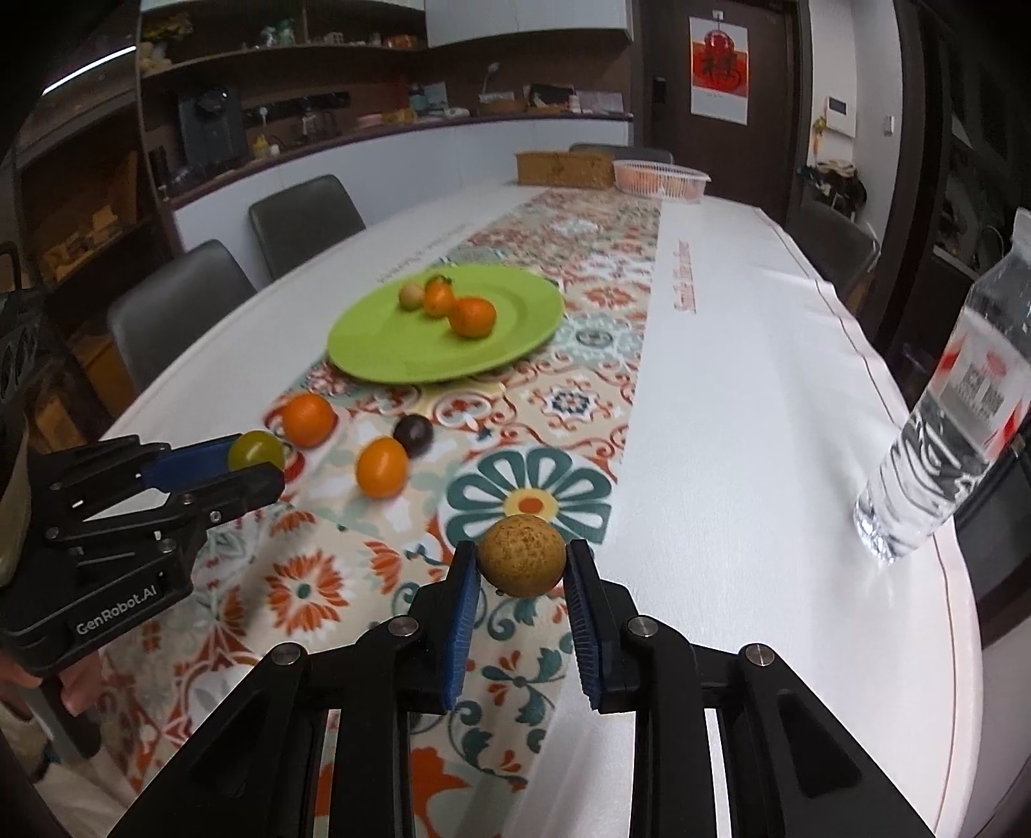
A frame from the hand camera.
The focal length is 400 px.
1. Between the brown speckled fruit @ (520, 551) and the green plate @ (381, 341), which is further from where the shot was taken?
It's the green plate.
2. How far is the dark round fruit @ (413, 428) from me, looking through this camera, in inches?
Its depth is about 9.2in.
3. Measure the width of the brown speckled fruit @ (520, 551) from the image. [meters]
It measures about 0.024m.
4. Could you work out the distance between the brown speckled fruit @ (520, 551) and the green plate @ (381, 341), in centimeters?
Straight line: 29.2cm.
